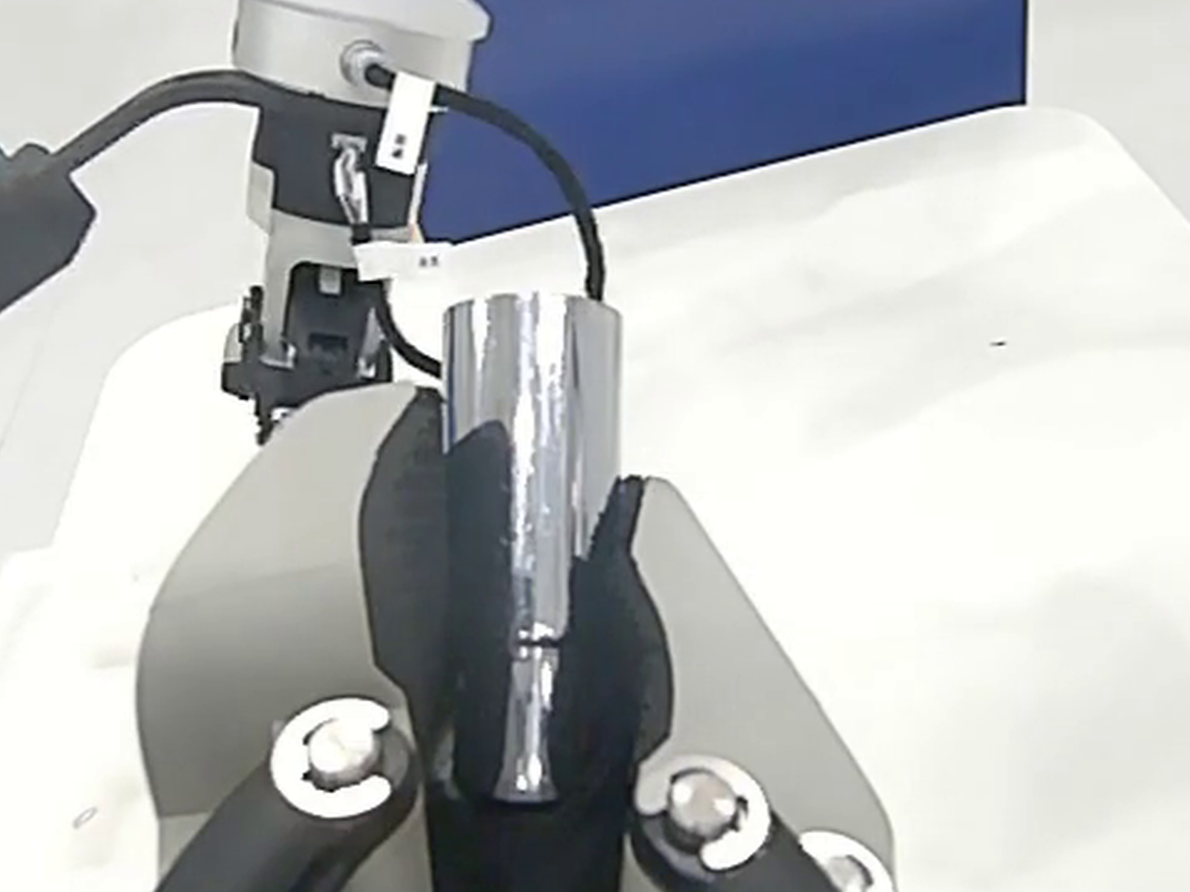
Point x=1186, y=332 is 0.0 centimeters above the table.
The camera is 36.4 centimeters above the table.
